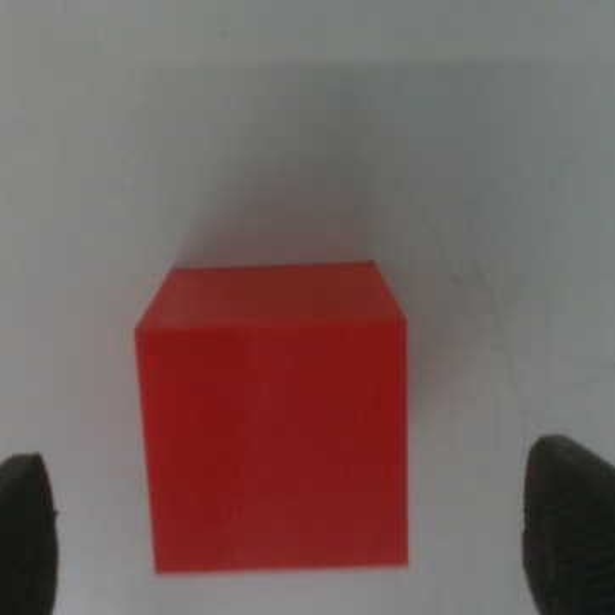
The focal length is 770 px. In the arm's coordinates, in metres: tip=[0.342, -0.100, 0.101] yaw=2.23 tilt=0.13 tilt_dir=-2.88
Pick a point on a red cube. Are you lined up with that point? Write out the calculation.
Red cube: at (272, 419)
Going straight down, the gripper lands at: (285, 440)
Error right in the picture ≈ -0.002 m
Error up in the picture ≈ 0.004 m
Picture right, in the arm's axes = (cos(yaw), sin(yaw)) = (cos(2.23), sin(2.23)) = (-0.612, 0.790)
Picture up, in the arm's axes = (-sin(yaw), cos(yaw)) = (-0.790, -0.612)
Move = error right × picture right + error up × picture up = -0.002 × (-0.612, 0.790) + 0.004 × (-0.790, -0.612) = (-0.002, -0.004) m
New position = tip + move = (0.342, -0.100) + (-0.002, -0.004) = (0.340, -0.104) m
Length of the move = √((-0.002)² + (-0.004)²) = 0.004 m
Lined up (within 0.02 m)? 0.004 < 0.02, so yes
